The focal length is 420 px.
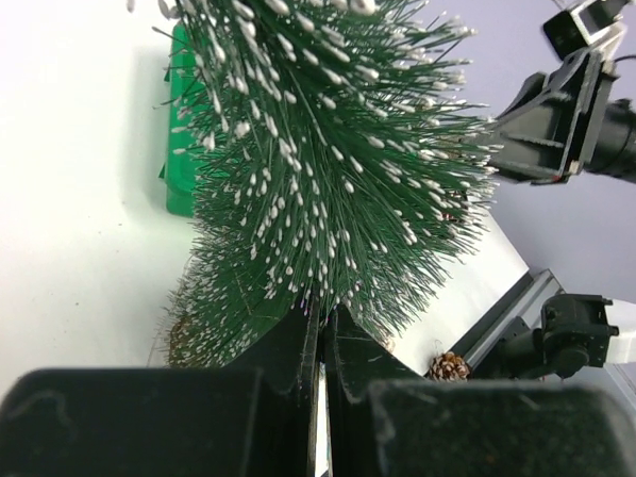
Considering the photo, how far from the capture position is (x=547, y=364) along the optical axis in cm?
52.4

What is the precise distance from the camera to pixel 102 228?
1.249 feet

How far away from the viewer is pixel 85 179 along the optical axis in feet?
1.296

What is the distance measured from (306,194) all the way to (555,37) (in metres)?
0.371

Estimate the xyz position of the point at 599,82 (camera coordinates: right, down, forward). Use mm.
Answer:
(222, -123, 326)

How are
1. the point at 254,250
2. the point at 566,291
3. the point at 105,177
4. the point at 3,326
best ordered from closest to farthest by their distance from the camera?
the point at 254,250 → the point at 3,326 → the point at 105,177 → the point at 566,291

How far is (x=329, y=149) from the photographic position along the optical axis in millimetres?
116

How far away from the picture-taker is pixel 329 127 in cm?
11.3

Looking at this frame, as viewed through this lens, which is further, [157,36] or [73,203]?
[157,36]

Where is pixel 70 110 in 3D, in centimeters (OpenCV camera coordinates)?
(-25.3, -13.1, 42.3)

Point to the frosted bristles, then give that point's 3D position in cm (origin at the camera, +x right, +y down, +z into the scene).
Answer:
(323, 148), at (0.2, -2.5, 11.5)

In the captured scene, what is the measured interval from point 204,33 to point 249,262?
0.256ft

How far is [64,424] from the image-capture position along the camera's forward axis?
1.22 inches

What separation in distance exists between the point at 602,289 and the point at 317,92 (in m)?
0.857

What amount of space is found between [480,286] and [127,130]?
557mm

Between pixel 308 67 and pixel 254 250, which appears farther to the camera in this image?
pixel 254 250

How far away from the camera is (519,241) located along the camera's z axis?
843 mm

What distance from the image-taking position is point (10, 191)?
0.352m
